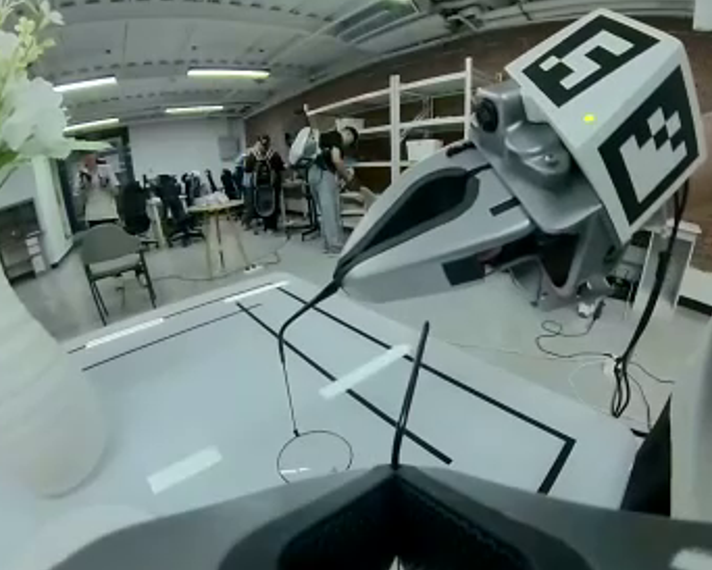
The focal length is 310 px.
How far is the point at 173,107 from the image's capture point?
16.732 ft

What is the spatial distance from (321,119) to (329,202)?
2215 millimetres

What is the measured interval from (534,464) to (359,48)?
4.964 m

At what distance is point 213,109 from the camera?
5398mm

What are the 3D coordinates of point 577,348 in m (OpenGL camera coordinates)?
(1.376, -0.381, -1.635)

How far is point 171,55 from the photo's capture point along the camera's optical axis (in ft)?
11.957

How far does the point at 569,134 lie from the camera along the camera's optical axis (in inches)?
3.66

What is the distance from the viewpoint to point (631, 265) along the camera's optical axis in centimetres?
216.8

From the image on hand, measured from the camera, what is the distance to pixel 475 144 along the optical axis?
6.62 inches

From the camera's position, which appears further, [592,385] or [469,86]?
[469,86]

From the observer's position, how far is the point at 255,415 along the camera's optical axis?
0.839 ft

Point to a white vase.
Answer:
(7, 381)

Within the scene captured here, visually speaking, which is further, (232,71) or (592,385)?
(232,71)

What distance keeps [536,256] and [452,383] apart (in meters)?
0.171

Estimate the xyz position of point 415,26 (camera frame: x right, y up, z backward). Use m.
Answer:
(0.610, 3.033, -3.059)

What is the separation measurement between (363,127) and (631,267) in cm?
390.9

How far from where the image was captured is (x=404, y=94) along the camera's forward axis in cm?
348.3

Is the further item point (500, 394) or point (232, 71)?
point (232, 71)
